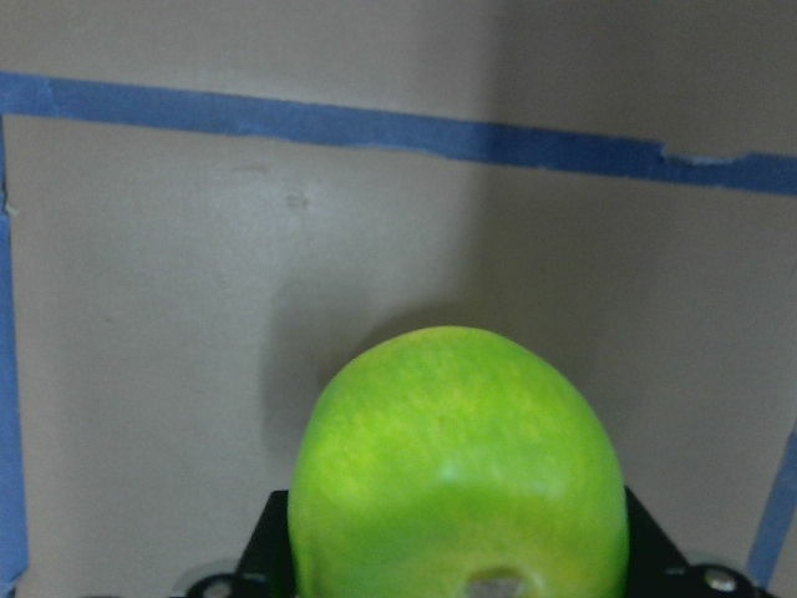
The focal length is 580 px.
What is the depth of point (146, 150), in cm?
14.9
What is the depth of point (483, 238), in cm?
15.7
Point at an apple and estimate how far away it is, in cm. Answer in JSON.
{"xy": [455, 464], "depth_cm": 13.8}
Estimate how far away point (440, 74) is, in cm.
14.5
